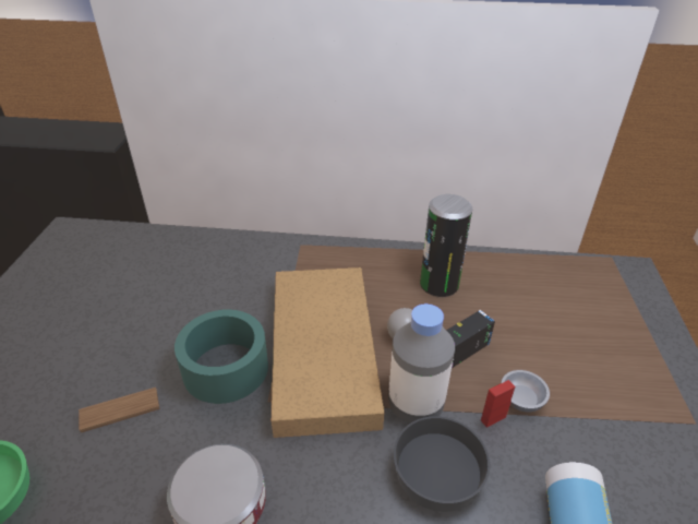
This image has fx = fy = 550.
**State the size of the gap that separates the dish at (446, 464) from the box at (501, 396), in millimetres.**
28

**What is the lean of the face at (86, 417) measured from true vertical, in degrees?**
90

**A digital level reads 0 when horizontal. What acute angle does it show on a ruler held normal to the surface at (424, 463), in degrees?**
90

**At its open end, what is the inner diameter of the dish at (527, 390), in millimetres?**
45

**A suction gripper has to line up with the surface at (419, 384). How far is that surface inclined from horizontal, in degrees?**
90

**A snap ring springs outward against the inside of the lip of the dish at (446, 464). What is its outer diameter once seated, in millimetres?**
87

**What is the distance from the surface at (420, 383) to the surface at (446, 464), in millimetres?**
85

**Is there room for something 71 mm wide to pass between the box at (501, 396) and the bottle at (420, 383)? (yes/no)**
No

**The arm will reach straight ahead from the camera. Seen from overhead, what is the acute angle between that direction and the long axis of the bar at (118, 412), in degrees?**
68

